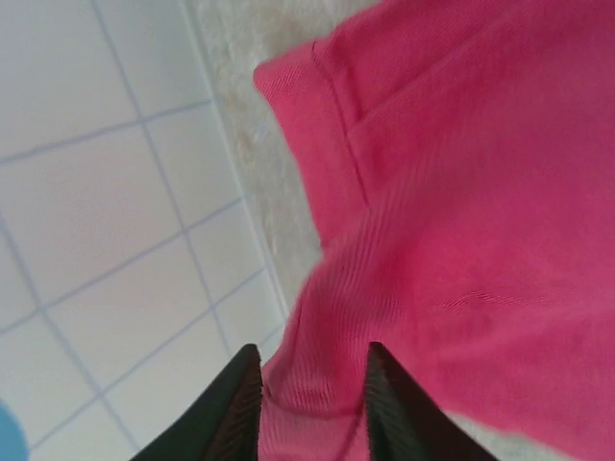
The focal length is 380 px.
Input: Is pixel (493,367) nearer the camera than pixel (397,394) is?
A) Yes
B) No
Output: B
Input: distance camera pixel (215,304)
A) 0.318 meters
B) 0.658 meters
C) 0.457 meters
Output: A
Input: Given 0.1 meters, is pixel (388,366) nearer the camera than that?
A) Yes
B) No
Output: A
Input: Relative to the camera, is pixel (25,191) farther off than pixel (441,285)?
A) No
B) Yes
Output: B
